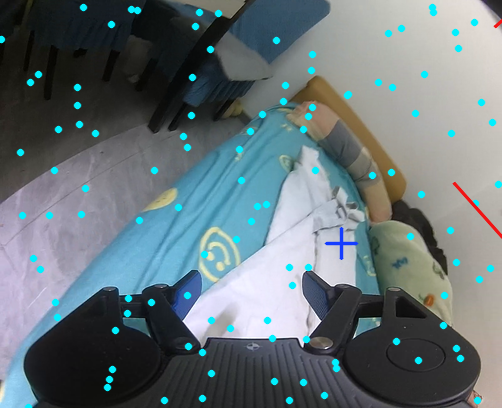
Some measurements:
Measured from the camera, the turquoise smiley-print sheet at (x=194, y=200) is 35cm away.
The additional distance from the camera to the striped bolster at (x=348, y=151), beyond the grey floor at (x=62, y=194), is 32cm.
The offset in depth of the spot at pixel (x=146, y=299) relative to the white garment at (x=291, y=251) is -35cm.
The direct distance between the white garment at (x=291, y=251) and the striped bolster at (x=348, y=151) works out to 67cm.
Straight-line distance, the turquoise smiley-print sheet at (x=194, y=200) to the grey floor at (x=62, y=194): 59cm.
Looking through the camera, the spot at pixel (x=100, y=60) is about 90cm away.
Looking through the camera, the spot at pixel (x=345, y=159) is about 92cm away.
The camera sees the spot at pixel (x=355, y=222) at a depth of 65cm.
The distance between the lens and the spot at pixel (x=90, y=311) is 7cm.
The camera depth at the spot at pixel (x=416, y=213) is 112cm.
